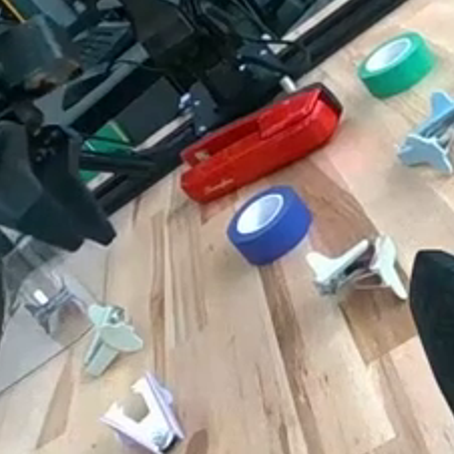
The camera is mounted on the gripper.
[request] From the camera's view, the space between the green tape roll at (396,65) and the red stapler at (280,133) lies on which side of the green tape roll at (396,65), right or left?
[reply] left
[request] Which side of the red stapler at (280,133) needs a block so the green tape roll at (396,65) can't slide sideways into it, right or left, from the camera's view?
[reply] right
